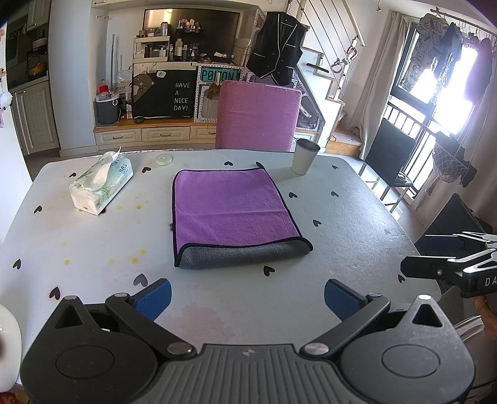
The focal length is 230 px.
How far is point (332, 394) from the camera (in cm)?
4.4
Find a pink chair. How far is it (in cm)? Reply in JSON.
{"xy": [258, 115], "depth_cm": 186.9}
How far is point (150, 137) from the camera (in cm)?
198.0
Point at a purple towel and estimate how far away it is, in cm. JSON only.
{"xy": [231, 208], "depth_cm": 56.5}
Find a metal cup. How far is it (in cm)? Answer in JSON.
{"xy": [304, 156], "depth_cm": 68.8}
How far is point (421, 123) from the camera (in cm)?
196.2
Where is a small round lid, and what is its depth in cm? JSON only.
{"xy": [164, 159], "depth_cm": 64.8}
